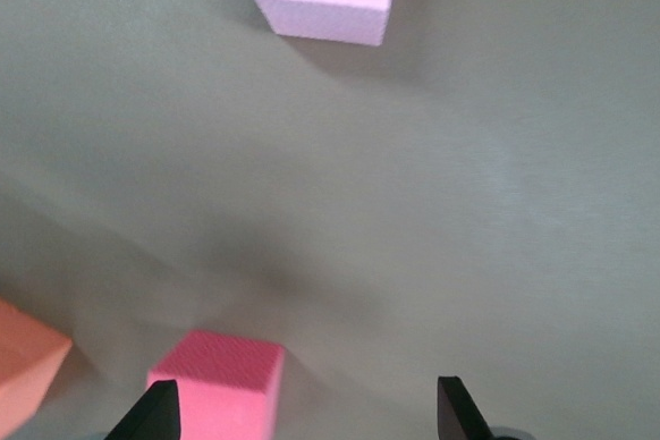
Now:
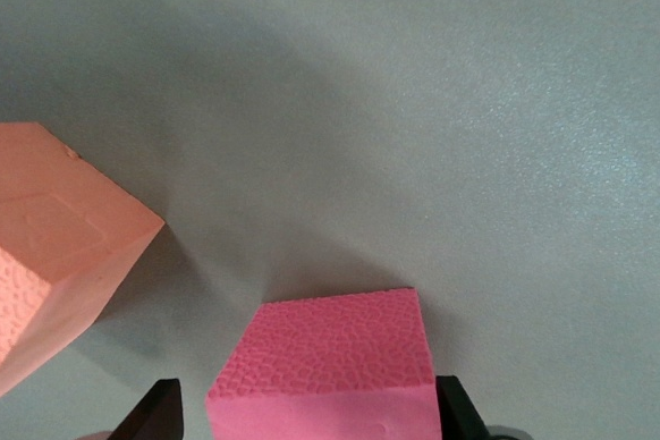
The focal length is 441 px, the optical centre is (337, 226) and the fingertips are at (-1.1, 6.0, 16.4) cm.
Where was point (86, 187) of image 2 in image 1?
[18, 329]
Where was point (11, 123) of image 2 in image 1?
out of view
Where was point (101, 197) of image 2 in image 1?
[25, 333]
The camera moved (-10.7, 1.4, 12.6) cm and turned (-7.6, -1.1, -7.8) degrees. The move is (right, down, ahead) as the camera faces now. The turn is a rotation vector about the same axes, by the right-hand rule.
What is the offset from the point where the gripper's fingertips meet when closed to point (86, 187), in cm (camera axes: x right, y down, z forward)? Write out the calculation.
Match in image 1: (18, 329)
Lens distortion: too large to triangulate
Depth ≈ 14.4 cm
Right of the camera = (x - centre x) · depth / focal length = (86 - 337) · 14.4 / 441 = -8.2 cm
Down from the camera = (y - centre y) · depth / focal length = (187 - 226) · 14.4 / 441 = -1.3 cm
Offset = (right, down, depth) - fingertips = (-8.2, -1.3, 14.4) - (-1.1, 6.0, 16.4) = (-7.1, -7.3, -2.0) cm
Between the fingers? no
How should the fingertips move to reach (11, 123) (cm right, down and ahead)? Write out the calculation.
Match in image 1: out of view, so can't triangulate
Depth ≈ 14.4 cm
Right of the camera ≈ -10.8 cm
Down from the camera ≈ -3.4 cm
Offset = (right, down, depth) - fingertips = (-10.8, -3.4, 14.4) - (-1.1, 6.0, 16.4) = (-9.7, -9.4, -2.0) cm
Between the fingers? no
